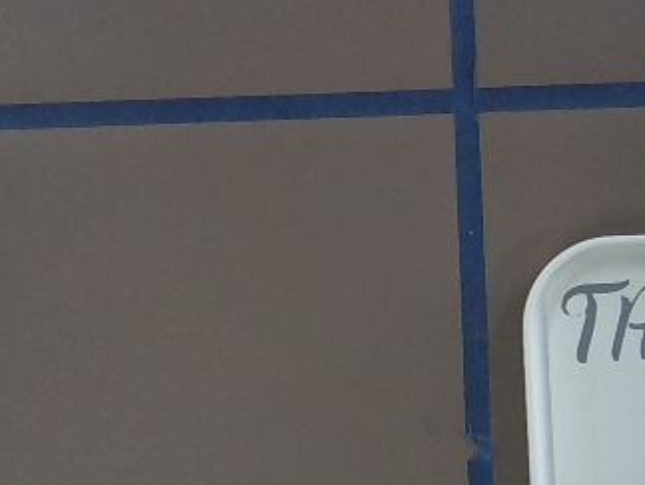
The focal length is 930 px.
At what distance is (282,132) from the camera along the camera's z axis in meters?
0.369

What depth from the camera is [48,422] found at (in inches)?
14.47

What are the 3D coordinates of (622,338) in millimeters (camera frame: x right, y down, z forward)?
(117, 37, 354)

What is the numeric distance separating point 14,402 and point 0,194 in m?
0.082

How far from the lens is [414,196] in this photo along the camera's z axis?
36.5 cm

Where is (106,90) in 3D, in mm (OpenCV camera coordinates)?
(-84, -59, 374)

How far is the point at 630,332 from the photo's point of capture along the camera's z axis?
13.94 inches

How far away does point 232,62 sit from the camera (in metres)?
0.372

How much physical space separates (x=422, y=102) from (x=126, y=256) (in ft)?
0.429

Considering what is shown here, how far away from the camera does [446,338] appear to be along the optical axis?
0.360 m

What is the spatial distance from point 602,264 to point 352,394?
110 mm

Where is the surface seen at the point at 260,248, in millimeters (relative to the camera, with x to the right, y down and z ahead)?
(-24, 2, 367)

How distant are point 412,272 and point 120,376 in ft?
0.397

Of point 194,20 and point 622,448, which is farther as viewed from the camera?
point 194,20

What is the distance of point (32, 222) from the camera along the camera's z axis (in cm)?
37.3

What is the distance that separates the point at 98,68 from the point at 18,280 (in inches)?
3.50

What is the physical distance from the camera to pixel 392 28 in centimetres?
37.0

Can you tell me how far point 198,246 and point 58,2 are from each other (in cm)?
11.1

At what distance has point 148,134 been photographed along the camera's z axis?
0.372 m
